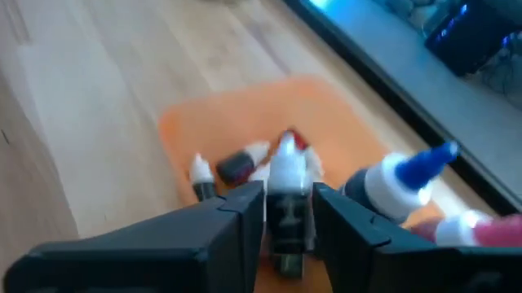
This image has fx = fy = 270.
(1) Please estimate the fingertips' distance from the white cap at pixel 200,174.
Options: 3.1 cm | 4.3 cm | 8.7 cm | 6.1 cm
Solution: 8.7 cm
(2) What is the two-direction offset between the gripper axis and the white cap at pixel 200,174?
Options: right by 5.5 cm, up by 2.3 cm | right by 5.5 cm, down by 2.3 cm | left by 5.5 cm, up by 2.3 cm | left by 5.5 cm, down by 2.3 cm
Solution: left by 5.5 cm, down by 2.3 cm
